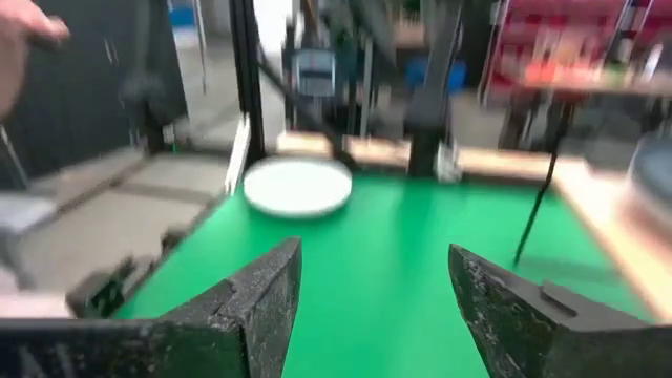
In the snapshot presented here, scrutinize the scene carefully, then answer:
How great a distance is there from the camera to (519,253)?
1.591 feet

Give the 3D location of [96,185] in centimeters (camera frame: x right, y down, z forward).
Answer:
(-168.7, -3.8, 235.5)

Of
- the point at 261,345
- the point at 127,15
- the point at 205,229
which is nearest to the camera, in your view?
the point at 261,345

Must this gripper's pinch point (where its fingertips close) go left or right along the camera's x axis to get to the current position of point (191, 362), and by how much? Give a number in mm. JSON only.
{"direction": "left", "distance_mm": 30}

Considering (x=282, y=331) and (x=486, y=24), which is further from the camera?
(x=486, y=24)

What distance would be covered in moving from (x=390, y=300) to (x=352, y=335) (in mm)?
68

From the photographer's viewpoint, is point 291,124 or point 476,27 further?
point 476,27

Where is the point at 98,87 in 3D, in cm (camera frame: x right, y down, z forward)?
(-179.7, -77.4, 252.8)

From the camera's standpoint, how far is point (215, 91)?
13.508ft

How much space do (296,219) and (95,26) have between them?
9.119ft

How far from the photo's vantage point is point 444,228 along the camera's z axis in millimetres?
544

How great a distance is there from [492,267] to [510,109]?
3.16 metres

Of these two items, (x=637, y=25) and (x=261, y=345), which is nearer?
(x=261, y=345)

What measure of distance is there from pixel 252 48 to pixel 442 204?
450 millimetres

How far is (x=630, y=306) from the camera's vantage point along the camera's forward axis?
0.41m

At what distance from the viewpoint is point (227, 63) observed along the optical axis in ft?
14.97

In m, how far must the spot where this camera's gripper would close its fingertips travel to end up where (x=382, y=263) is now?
0.38

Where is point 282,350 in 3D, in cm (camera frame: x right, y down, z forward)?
(-1.4, 4.0, 8.6)

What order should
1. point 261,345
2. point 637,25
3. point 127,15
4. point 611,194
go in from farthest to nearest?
point 637,25, point 127,15, point 611,194, point 261,345

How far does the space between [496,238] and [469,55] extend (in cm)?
375.3

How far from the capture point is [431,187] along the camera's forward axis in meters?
0.66

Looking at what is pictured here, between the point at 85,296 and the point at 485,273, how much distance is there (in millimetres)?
429

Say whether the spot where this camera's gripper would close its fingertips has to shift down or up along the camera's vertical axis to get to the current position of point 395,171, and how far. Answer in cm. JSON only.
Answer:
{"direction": "up", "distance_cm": 5.8}

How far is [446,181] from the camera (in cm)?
68.2

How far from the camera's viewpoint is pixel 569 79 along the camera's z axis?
245.6cm

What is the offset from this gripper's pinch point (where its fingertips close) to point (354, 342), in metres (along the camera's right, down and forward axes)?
(0.008, 0.144, 0.252)

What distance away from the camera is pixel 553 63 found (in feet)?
8.58
